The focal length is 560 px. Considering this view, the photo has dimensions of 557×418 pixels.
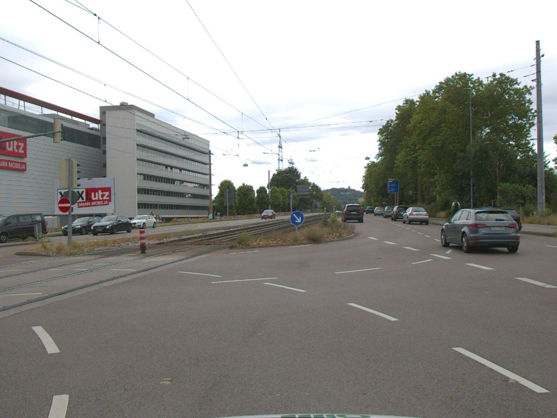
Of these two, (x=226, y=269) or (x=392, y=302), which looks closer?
(x=392, y=302)

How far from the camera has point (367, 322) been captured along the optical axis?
741cm

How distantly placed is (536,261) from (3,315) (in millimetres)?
12663

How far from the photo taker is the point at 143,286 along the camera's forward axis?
36.3 ft

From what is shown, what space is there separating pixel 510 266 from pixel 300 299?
688 centimetres

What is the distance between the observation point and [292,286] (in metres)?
10.8

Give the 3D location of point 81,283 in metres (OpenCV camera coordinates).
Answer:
(-4.11, 1.47, 11.88)

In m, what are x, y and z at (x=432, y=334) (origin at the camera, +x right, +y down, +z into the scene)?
(1.81, 1.41, 6.58)

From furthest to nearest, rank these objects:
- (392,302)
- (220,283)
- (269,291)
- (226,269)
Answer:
(226,269) → (220,283) → (269,291) → (392,302)

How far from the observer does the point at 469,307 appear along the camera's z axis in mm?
8431

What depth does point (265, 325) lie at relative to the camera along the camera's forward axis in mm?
7454

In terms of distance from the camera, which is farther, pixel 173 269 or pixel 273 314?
pixel 173 269

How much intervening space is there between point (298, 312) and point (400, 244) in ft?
47.1

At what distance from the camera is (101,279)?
12.5 metres

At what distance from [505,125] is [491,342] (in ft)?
174

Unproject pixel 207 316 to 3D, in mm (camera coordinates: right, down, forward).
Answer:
(-1008, 1463, 8051)

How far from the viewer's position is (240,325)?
7.42 m

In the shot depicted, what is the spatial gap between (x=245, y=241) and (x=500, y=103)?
139 ft

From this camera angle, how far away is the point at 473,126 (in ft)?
177

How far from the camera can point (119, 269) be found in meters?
14.5

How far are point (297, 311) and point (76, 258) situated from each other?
12.0 m

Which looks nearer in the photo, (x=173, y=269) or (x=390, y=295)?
(x=390, y=295)

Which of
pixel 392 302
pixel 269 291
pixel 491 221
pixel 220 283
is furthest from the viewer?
pixel 491 221
